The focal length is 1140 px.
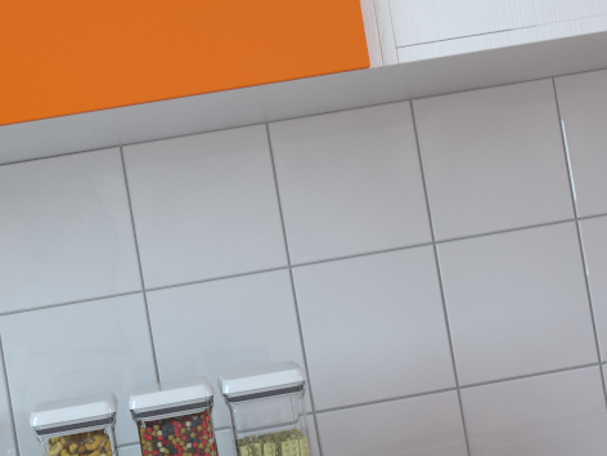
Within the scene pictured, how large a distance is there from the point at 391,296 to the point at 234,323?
20 centimetres

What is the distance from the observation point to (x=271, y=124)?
145 cm

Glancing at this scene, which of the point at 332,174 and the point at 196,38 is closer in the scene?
the point at 196,38

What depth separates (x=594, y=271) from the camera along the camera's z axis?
1.50 metres

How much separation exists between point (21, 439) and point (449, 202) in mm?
617

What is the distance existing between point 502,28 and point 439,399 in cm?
53

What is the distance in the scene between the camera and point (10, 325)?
1393 millimetres

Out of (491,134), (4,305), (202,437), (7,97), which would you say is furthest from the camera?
(491,134)

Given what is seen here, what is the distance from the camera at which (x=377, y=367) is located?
1.46m

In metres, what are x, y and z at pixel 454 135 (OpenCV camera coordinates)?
(0.19, -0.12, 1.48)

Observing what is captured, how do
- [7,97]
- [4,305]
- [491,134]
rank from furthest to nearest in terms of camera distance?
[491,134] > [4,305] > [7,97]

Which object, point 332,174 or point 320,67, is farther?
point 332,174

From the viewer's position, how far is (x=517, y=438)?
1481 mm

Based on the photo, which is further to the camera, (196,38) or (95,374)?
(95,374)

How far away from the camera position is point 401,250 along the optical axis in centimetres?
147

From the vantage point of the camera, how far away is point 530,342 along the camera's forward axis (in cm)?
149

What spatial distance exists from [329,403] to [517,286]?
0.28 m

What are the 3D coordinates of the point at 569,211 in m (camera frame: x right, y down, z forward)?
(0.34, -0.02, 1.50)

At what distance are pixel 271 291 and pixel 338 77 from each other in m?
0.38

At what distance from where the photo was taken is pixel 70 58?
1.06m

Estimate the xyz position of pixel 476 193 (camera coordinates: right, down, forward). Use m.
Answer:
(0.22, -0.04, 1.48)

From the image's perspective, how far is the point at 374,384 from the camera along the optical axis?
4.78 ft

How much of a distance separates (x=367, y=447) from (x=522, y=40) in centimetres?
57
